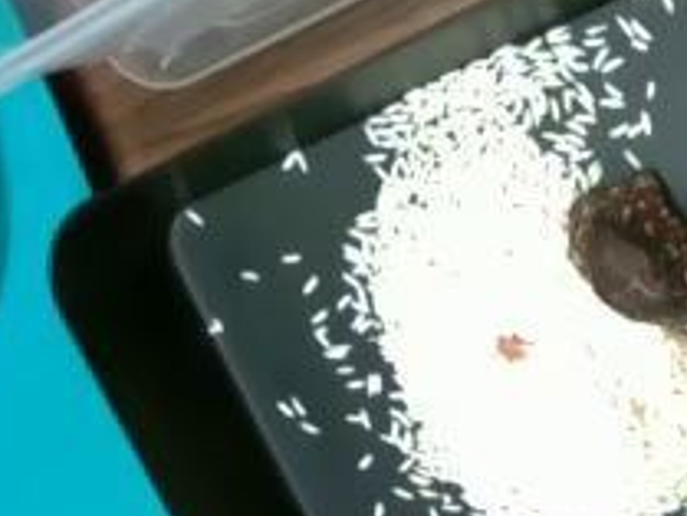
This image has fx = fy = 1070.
nearer the camera? the surface at <175, 405> or the surface at <636, 366>
=> Measured from the camera, the closer of the surface at <175, 405> and the surface at <636, 366> is the surface at <636, 366>.
Measure the surface at <629, 57> to the surface at <175, 405>, straight line.
=> The actual distance between the surface at <629, 57> and the surface at <175, 405> is close to 16.6 cm.
Say the depth of the surface at <619, 202>.
=> In camera coordinates, the surface at <619, 202> has a depth of 26.9 cm.
Measure the surface at <57, 8> to the surface at <619, 202>, straight line.
=> The 3D distance between the surface at <57, 8> and the surface at <619, 202> comes to 17.0 cm.
What distance separates the surface at <373, 169> from the surface at <277, 435>?
=> The distance separating the surface at <373, 169> and the surface at <277, 435> is roughly 9.3 cm.
